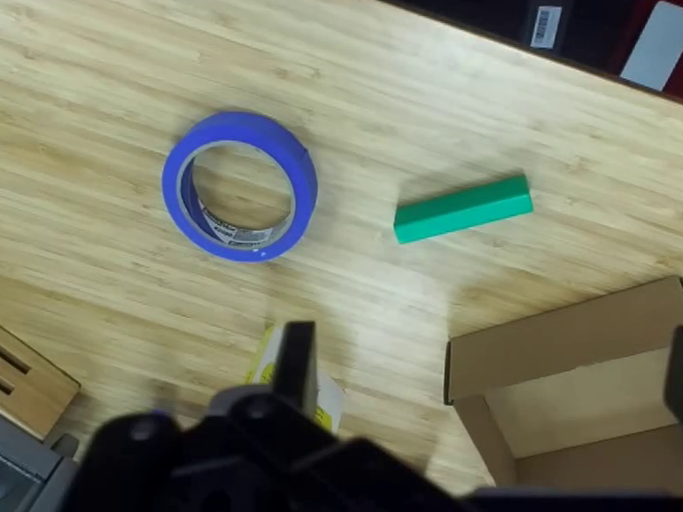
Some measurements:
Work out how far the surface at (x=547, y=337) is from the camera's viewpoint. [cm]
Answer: 44.7 cm, roughly.
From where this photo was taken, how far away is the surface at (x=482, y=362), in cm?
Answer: 45.9 cm, roughly.
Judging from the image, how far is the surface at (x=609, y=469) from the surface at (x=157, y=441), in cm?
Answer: Roughly 47.6 cm in a straight line.
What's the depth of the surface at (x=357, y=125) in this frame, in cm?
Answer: Its depth is about 42.9 cm.
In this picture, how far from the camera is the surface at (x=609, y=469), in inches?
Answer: 19.5 in from the camera.
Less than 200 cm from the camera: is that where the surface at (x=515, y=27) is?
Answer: Yes.
